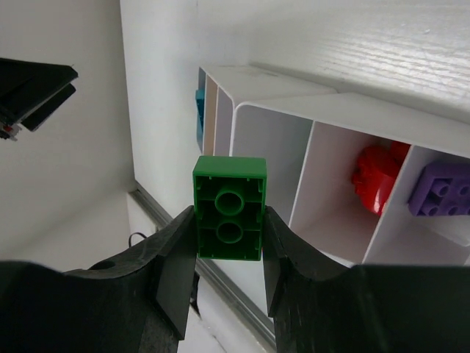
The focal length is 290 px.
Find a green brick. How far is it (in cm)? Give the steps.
Pixel: (229, 183)
Edges: (227, 259), (230, 157)
Apparent size = √((230 - 227)² + (259 - 157)²) = 102 px
Real size ≈ 4.9 cm
Depth = focal length · real size / apparent size = 290 · 4.9 / 102 = 13.9 cm
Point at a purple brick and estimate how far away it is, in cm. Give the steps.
Pixel: (441, 194)
Edges: (439, 162), (439, 215)
Apparent size = 215 - 162 = 53 px
Real size ≈ 3.5 cm
Depth = focal length · real size / apparent size = 290 · 3.5 / 53 = 19.2 cm
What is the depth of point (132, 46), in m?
0.611
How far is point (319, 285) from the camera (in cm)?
4.3
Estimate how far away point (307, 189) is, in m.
0.200
